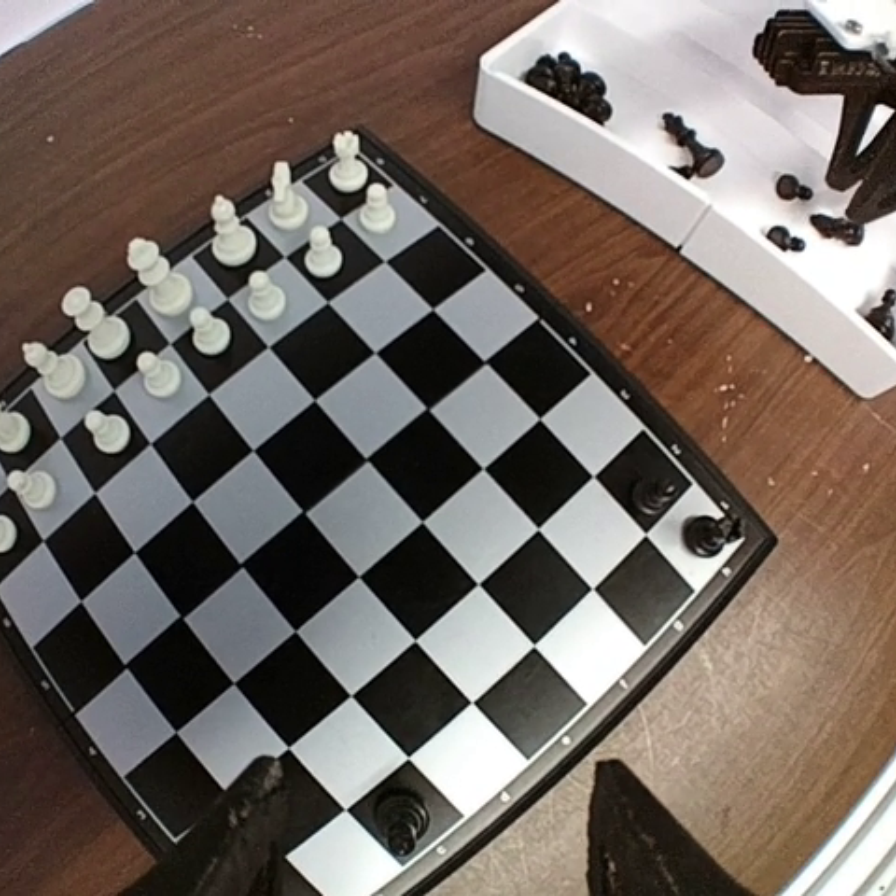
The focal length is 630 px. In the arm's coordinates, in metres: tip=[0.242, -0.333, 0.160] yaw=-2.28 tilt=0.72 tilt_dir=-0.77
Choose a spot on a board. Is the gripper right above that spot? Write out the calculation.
Board: pixel (364, 560)
Spot straight below the gripper: (419, 715)
Gap right in the image ≈ -0.021 m
Gap up in the image ≈ 0.058 m
Image right, in the arm's axes = (cos(yaw), sin(yaw)) = (cos(-2.28), sin(-2.28)) = (-0.651, -0.759)
Image up, in the arm's axes = (-sin(yaw), cos(yaw)) = (0.759, -0.651)
Move = gap right × image right + gap up × image up = -0.021 × (-0.651, -0.759) + 0.058 × (0.759, -0.651) = (0.058, -0.022) m
Target = tip + move = (0.242, -0.333) + (0.058, -0.022) = (0.300, -0.355) m
Distance to move = √(0.058² + (-0.022)²) = 0.062 m
Lined up (within 0.02 m)? 0.062 ≥ 0.02, so no
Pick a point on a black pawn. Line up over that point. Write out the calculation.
Black pawn: pixel (704, 532)
Spot straight below the gripper: (419, 715)
Gap right in the image ≈ 0.112 m
Gap up in the image ≈ 0.067 m
Image right, in the arm's axes = (cos(yaw), sin(yaw)) = (cos(-2.28), sin(-2.28)) = (-0.651, -0.759)
Image up, in the arm's axes = (-sin(yaw), cos(yaw)) = (0.759, -0.651)
Move = gap right × image right + gap up × image up = 0.112 × (-0.651, -0.759) + 0.067 × (0.759, -0.651) = (-0.022, -0.129) m
Target = tip + move = (0.242, -0.333) + (-0.022, -0.129) = (0.220, -0.462) m
Distance to move = √((-0.022)² + (-0.129)²) = 0.131 m
Already lined up (within 0.02 m)? 0.131 ≥ 0.02, so no
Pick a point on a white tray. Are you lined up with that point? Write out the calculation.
White tray: pixel (824, 294)
Spot straight below the gripper: (419, 715)
Gap right in the image ≈ 0.185 m
Gap up in the image ≈ 0.175 m
Image right, in the arm's axes = (cos(yaw), sin(yaw)) = (cos(-2.28), sin(-2.28)) = (-0.651, -0.759)
Image up, in the arm's axes = (-sin(yaw), cos(yaw)) = (0.759, -0.651)
Move = gap right × image right + gap up × image up = 0.185 × (-0.651, -0.759) + 0.175 × (0.759, -0.651) = (0.012, -0.254) m
Target = tip + move = (0.242, -0.333) + (0.012, -0.254) = (0.254, -0.587) m
Distance to move = √(0.012² + (-0.254)²) = 0.254 m
Lined up (within 0.02 m)? 0.254 ≥ 0.02, so no
